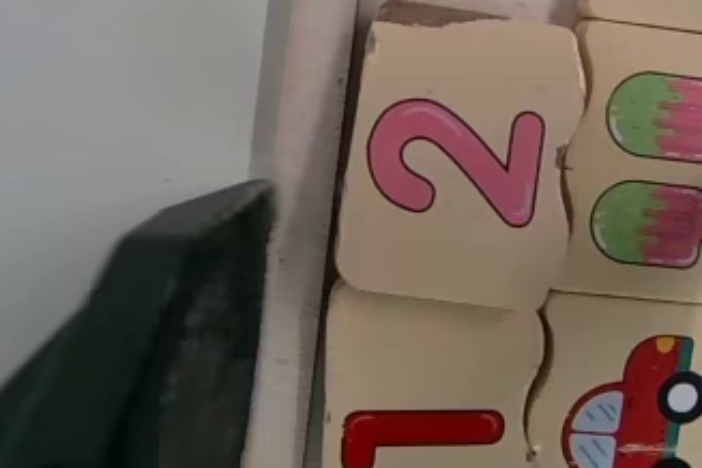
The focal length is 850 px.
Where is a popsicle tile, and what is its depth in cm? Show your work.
Location: (666, 170)
Edge pixels: (656, 298), (681, 33)
Apparent size = √((681 − 656)² + (298 − 33)²) = 266 px
Actual size ≈ 3.5 cm
Distance from the camera = focal length × actual size / apparent size = 850 × 3.5 / 266 = 11.2 cm
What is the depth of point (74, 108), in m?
0.107
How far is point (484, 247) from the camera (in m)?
0.104
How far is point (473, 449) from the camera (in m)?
0.110
